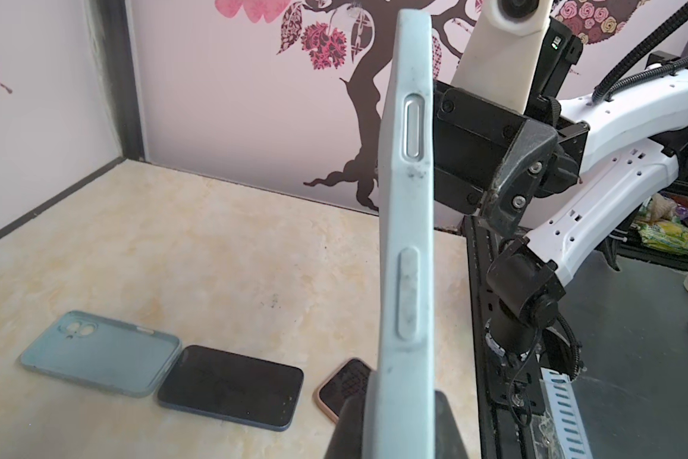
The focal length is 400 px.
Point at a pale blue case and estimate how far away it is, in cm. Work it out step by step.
Pixel: (107, 354)
Edge pixels: (39, 337), (168, 369)
Span in pixels = √((168 - 39)² + (369 - 337)²) = 133 px
Physical span ≈ 15.9 cm
Distance = focal length × physical span / span in pixels = 400 × 15.9 / 133 = 47.8 cm
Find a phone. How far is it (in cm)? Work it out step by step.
Pixel: (218, 384)
Edge pixels: (169, 373), (297, 402)
Span in pixels = √((297 - 169)² + (402 - 373)²) = 131 px
Physical span ≈ 14.9 cm
Distance = focal length × physical span / span in pixels = 400 × 14.9 / 131 = 45.5 cm
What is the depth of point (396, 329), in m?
0.07
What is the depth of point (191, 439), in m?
0.41
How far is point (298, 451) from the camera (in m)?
0.42
